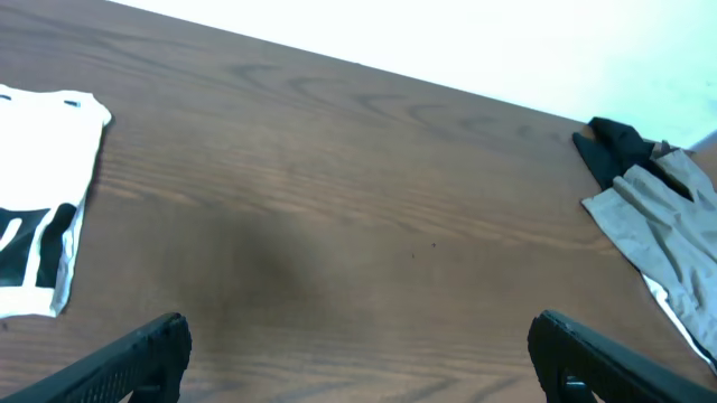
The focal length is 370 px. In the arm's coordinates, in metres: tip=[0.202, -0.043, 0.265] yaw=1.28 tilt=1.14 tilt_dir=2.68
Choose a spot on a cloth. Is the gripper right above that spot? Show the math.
Cloth: pixel (53, 122)
Going straight down, the gripper lands: below the picture
Offset right in the picture: about -0.246 m
Offset up in the picture: about 0.255 m
Picture right, in the arm's axes = (cos(yaw), sin(yaw)) = (cos(1.28), sin(1.28)) = (0.287, 0.958)
Picture up, in the arm's axes = (-sin(yaw), cos(yaw)) = (-0.958, 0.287)
Move = offset right * picture right + offset up * picture up = -0.246 * (0.287, 0.958) + 0.255 * (-0.958, 0.287) = (-0.315, -0.162) m
Target = tip + move = (0.202, -0.043) + (-0.315, -0.162) = (-0.113, -0.205) m
Distance to move = sqrt((-0.315)^2 + (-0.162)^2) = 0.354 m
Lined up (within 0.02 m)? 0.354 >= 0.02, so no
